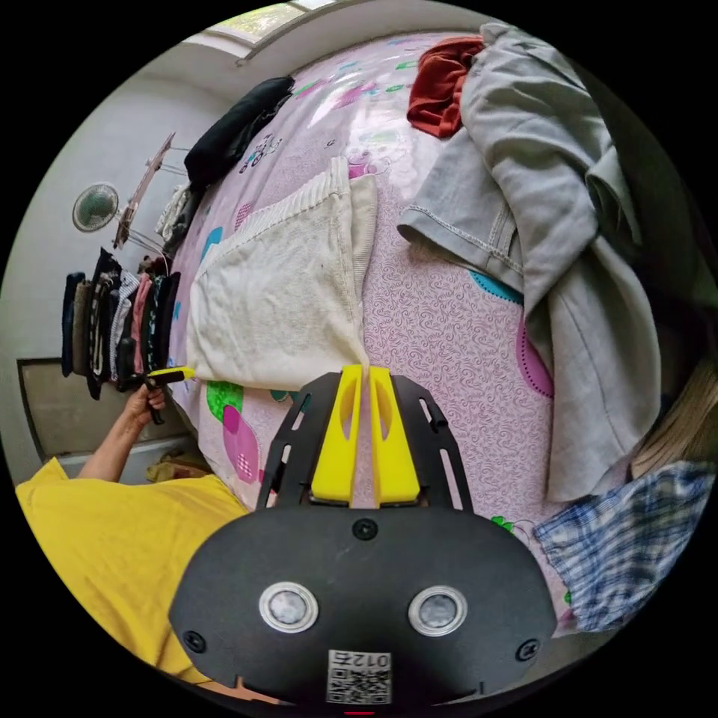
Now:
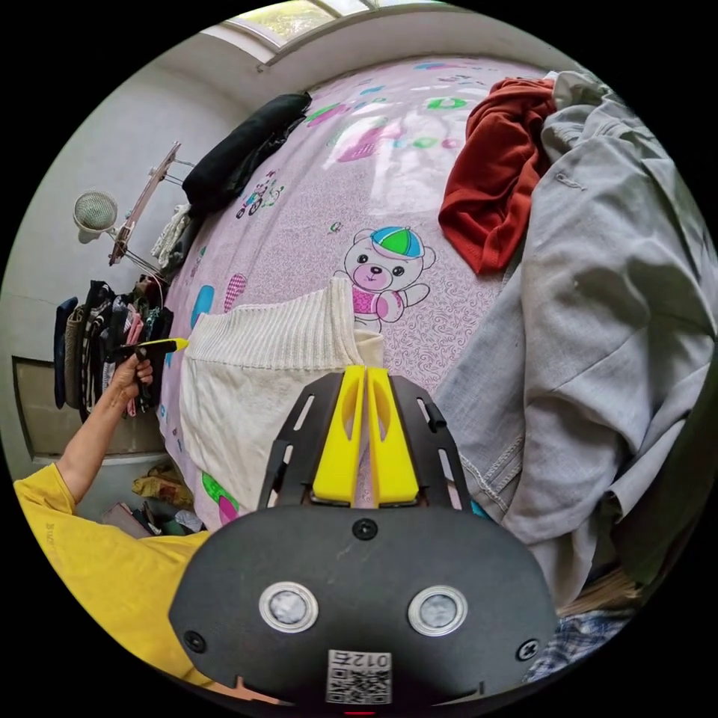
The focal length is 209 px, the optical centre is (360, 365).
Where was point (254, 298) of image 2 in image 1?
[263, 206]
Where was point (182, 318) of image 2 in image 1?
[191, 267]
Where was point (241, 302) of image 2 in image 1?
[251, 216]
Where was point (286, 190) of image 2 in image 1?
[283, 141]
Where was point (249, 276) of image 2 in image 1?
[257, 197]
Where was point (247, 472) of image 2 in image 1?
[252, 332]
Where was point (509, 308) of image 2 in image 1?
[461, 140]
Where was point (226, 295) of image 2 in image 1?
[235, 222]
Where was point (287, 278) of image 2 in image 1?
[293, 182]
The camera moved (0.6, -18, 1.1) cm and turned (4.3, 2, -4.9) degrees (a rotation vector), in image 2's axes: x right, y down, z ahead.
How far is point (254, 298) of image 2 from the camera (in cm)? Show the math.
Same point in image 1: (263, 206)
Lens distortion: too large to triangulate
Depth by eye: about 31.1 cm
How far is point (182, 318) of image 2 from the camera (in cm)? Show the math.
Same point in image 1: (191, 267)
Lens distortion: too large to triangulate
Depth by eye: about 51.8 cm
